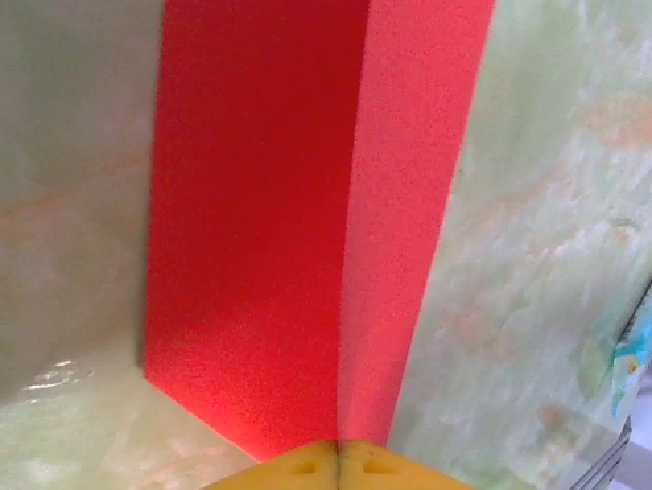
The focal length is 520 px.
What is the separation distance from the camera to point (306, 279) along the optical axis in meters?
0.089

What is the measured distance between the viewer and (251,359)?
9.7cm

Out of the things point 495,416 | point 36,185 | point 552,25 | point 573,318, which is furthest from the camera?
point 573,318

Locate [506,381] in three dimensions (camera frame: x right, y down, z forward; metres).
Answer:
(0.093, 0.070, 0.261)

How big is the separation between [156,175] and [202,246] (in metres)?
0.015

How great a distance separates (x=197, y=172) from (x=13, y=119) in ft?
0.093

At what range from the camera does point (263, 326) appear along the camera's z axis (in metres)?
0.094

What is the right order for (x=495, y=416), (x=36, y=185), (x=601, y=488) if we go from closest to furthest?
(x=36, y=185)
(x=495, y=416)
(x=601, y=488)

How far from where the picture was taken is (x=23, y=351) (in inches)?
3.50

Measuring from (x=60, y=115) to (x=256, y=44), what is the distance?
0.033 m

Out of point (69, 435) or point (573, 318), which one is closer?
point (69, 435)

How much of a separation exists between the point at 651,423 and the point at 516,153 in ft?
1.987

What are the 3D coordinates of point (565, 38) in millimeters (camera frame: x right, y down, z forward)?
(87, -75, 190)

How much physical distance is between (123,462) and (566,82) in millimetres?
199

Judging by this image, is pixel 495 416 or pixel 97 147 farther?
pixel 495 416

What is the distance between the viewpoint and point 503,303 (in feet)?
0.743

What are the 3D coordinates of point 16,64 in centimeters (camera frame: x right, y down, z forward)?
(-4.5, -2.6, 7.7)

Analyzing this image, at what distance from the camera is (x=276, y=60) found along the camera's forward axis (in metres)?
0.083

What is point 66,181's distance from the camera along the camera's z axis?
8.6 centimetres

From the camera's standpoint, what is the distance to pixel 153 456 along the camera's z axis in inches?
4.56

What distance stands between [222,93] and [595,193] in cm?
23.7

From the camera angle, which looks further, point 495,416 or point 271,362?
point 495,416

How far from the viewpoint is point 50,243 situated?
8.7cm
